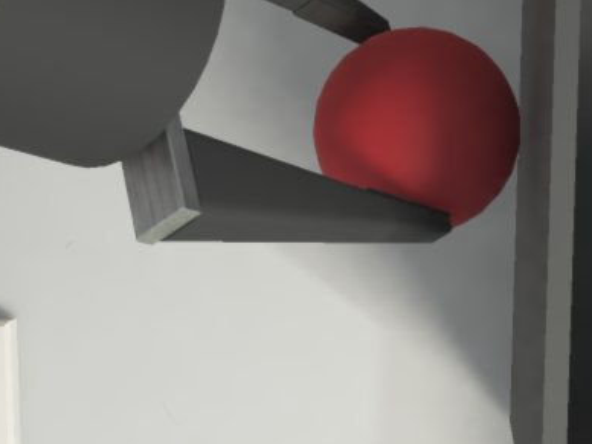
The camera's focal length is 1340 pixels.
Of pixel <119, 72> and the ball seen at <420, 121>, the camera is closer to pixel <119, 72>.
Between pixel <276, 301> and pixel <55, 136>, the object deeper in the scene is pixel <276, 301>.
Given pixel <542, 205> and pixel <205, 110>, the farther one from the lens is pixel <205, 110>.
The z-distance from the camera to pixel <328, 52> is 56.1 cm.
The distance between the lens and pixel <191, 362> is 57.2 cm.
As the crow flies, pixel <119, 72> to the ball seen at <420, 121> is 12.2 cm.
